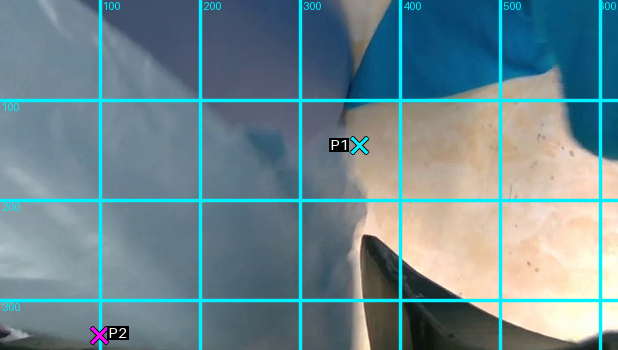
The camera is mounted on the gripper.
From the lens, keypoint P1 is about 12.9 inches away.
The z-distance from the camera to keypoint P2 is 2.7 inches.
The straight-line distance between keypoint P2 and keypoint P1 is 10.8 inches.
